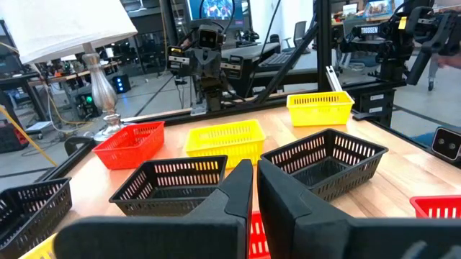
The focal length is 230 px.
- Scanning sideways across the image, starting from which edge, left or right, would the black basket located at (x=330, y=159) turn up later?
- Left.
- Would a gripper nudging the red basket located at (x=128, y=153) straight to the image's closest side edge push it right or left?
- Left.
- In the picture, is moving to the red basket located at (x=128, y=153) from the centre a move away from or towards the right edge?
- Away from.
